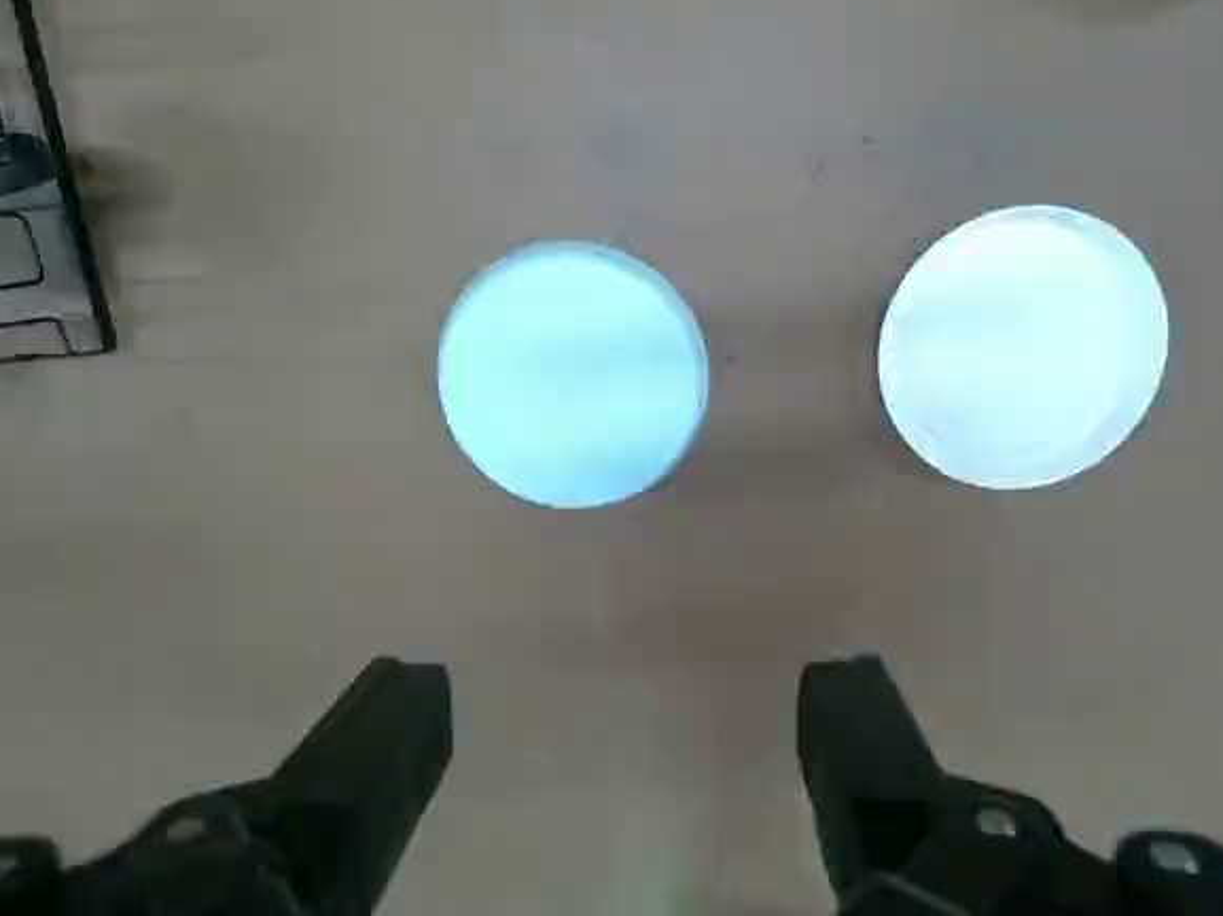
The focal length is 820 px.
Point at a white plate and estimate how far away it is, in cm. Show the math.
Location: (1022, 342)
Edges: (878, 347), (1166, 347)
Apparent size = 1166 - 878 = 288 px
Actual size ~ 18.4 cm
Depth = focal length * actual size / apparent size = 820 * 18.4 / 288 = 52.4 cm
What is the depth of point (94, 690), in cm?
62.4
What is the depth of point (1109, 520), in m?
0.571
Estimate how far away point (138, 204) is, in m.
0.529
